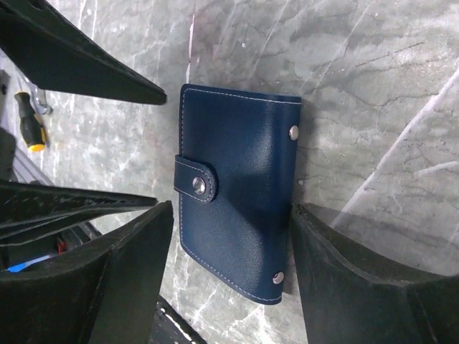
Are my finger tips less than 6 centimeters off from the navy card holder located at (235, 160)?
yes

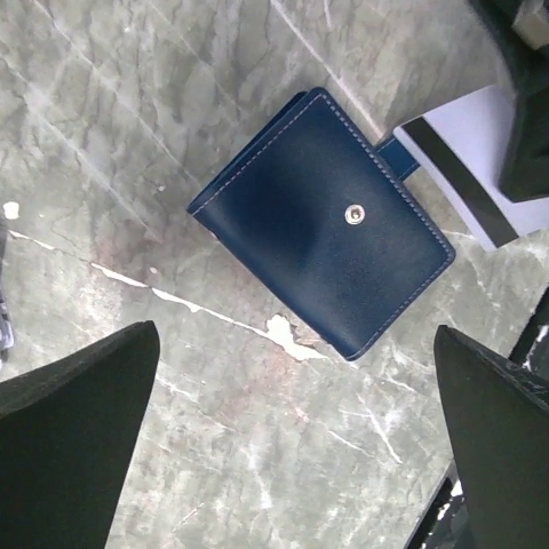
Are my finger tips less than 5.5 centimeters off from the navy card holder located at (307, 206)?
no

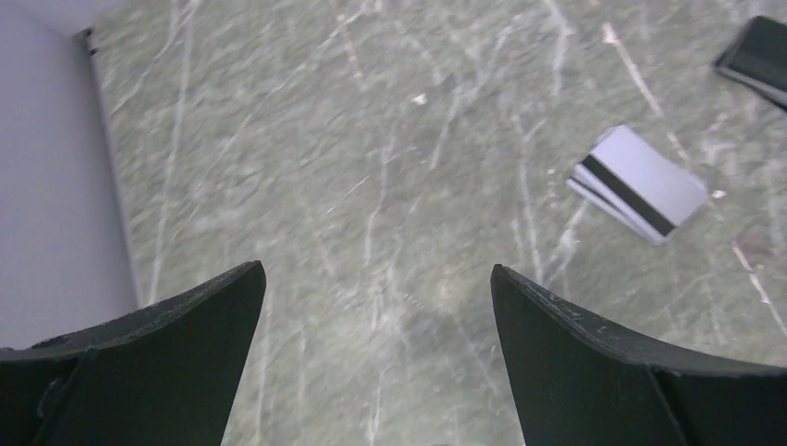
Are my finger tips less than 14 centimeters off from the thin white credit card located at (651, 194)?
no

